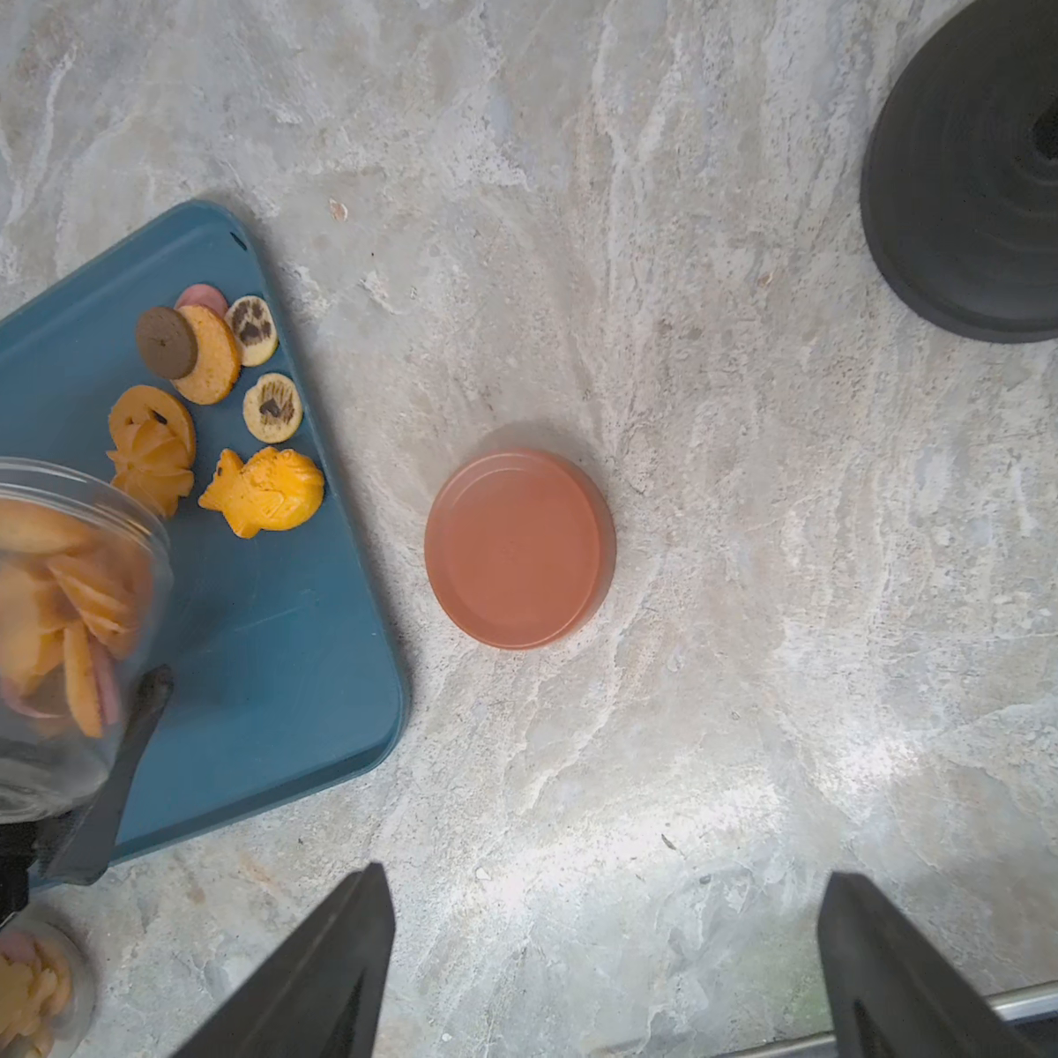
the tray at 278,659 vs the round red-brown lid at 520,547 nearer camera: the round red-brown lid
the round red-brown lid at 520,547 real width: 3 inches
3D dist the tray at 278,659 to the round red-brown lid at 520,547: 6 inches
